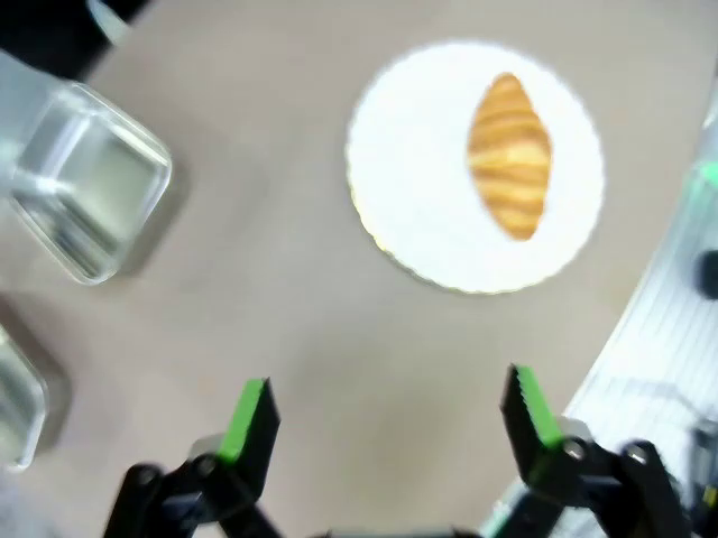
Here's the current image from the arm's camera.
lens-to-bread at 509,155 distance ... 29 cm
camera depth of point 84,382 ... 33 cm
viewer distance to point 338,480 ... 33 cm
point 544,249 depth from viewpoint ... 32 cm
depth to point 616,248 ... 33 cm
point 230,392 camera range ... 33 cm
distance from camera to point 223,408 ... 33 cm
